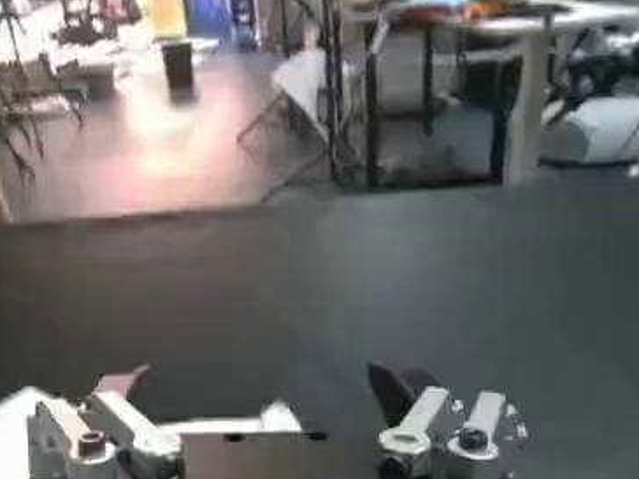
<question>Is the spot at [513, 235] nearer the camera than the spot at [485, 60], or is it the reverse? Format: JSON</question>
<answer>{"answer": "spot at [513, 235]"}</answer>
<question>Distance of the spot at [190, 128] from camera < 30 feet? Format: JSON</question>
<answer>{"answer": true}</answer>
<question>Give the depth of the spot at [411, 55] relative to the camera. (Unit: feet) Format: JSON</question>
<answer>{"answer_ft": 13}</answer>
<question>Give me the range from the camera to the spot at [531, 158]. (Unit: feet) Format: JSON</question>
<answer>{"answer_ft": 6}</answer>
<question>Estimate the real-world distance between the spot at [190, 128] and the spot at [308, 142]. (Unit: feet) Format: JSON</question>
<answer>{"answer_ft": 3}</answer>
